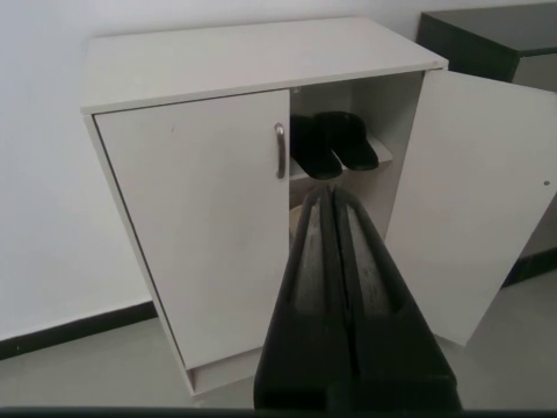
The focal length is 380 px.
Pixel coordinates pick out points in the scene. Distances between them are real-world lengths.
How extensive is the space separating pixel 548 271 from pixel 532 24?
39.68 inches

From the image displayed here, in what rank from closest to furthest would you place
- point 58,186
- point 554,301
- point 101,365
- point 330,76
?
point 330,76
point 58,186
point 101,365
point 554,301

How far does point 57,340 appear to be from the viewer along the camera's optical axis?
1.13 meters

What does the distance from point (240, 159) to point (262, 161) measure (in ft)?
0.13

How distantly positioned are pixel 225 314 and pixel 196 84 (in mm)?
545

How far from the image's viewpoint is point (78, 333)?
113.5 centimetres

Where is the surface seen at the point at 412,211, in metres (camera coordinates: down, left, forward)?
(0.006, -0.307, 0.845)

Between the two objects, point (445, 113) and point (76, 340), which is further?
point (76, 340)

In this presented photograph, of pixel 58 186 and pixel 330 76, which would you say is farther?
pixel 58 186

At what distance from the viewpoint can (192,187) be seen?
2.036 ft

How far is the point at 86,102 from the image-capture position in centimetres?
48.0

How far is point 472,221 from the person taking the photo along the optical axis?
0.78 meters

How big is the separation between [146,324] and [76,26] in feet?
2.77

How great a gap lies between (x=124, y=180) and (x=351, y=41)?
480 mm

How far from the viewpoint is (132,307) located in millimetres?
1152

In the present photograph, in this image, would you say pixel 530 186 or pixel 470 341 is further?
pixel 470 341

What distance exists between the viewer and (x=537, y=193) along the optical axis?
0.69 m

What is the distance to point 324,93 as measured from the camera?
90.7 cm

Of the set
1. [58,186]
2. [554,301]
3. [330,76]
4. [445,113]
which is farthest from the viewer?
[554,301]

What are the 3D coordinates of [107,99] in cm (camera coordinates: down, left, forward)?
(-14.3, 22.2, 50.5)

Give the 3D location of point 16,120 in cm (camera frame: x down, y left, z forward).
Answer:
(-16.9, 49.6, 74.5)

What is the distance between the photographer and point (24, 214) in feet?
2.84

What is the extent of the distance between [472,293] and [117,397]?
3.164 ft
